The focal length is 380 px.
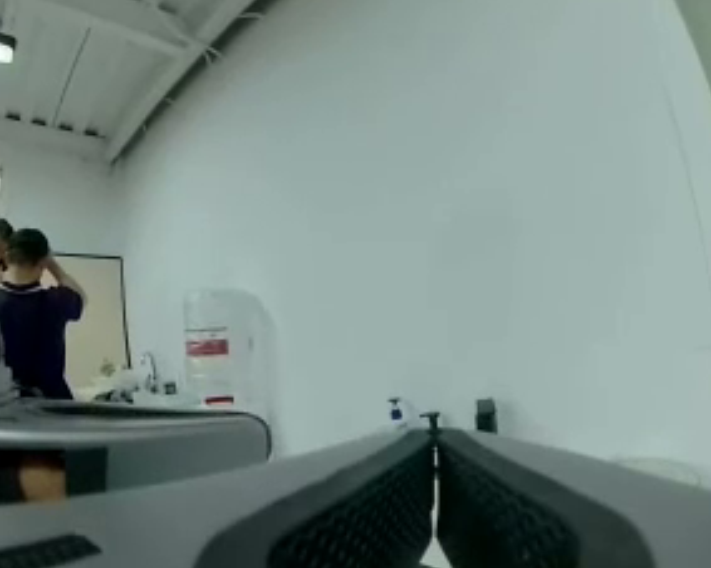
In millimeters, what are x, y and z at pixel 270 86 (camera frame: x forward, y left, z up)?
(1601, 416, 883)

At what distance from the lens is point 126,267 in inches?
117.14

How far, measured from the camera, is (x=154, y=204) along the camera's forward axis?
2.546 metres

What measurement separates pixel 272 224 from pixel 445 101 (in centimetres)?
84.5

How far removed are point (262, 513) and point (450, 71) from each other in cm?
112.9

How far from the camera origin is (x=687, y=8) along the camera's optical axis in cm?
60.1

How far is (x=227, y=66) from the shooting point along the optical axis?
1936mm

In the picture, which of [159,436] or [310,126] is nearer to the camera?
[159,436]

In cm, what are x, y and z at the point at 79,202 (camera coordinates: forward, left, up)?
(306.0, 247.7, 64.3)

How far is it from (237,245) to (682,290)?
1.631 metres

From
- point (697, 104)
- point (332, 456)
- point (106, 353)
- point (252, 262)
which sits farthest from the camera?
point (106, 353)

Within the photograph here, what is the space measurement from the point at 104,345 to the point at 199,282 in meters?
1.489

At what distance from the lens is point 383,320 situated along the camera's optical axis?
43.68 inches

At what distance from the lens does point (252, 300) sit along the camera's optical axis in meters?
1.541

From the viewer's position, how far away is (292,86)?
1.473m

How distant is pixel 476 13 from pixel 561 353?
959mm

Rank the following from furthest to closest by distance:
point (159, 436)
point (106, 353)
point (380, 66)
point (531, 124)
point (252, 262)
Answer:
point (106, 353)
point (252, 262)
point (380, 66)
point (531, 124)
point (159, 436)

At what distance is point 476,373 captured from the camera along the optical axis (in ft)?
2.960

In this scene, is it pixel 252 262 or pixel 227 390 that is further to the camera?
pixel 252 262

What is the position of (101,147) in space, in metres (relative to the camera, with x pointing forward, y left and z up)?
(3.211, 2.434, 1.197)

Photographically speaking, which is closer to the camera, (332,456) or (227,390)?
(332,456)

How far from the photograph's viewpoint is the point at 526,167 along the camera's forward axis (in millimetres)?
804

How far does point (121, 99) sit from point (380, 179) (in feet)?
8.870
